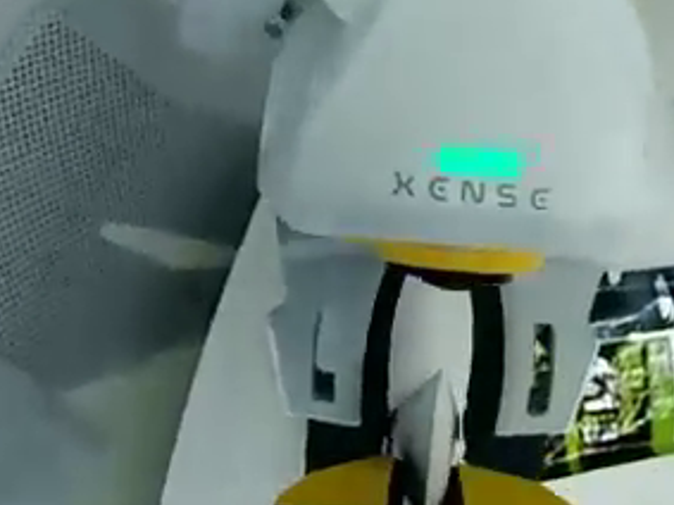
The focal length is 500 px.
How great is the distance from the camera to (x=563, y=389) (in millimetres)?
125

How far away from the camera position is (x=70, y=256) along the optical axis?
0.261m

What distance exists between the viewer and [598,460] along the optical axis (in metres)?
0.239

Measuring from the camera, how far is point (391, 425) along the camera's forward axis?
0.138 m

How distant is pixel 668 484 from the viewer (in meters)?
0.229

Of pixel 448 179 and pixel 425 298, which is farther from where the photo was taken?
pixel 425 298

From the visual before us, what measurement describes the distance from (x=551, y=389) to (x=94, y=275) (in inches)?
10.20

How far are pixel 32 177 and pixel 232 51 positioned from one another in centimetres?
21.5

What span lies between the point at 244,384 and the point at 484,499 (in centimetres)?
20.7

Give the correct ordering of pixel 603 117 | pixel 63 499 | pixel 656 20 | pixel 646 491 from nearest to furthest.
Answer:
pixel 603 117
pixel 646 491
pixel 63 499
pixel 656 20

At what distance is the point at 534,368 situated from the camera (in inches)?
4.95

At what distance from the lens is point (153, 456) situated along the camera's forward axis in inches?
12.82

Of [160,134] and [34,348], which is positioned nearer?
[34,348]

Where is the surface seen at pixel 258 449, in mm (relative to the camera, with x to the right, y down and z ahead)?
(-48, 111, 271)

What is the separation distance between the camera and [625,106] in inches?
2.15

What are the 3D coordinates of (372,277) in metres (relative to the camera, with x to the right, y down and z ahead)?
(0.009, 0.006, 0.129)

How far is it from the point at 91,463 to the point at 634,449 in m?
0.335
